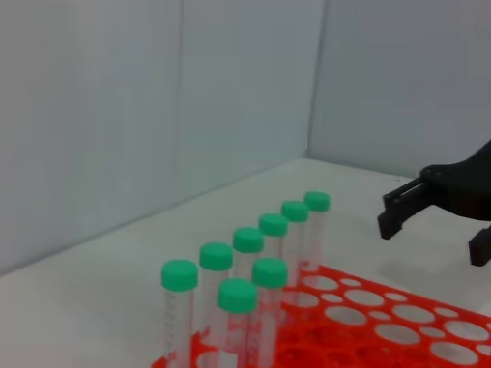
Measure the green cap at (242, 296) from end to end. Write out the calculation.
Physical size ≈ 1.9 cm
Endpoints: (218, 296), (256, 296)
Size in pixels = 256 − 218 = 38 px
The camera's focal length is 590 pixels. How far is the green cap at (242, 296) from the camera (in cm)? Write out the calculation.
Distance from the camera = focal length × physical size / size in pixels = 590 × 1.9 / 38 = 29.5 cm
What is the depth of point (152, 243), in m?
0.651
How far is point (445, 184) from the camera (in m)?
0.501
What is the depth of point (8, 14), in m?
0.500
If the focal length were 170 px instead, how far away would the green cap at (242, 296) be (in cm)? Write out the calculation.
Distance from the camera = focal length × physical size / size in pixels = 170 × 1.9 / 38 = 8.5 cm
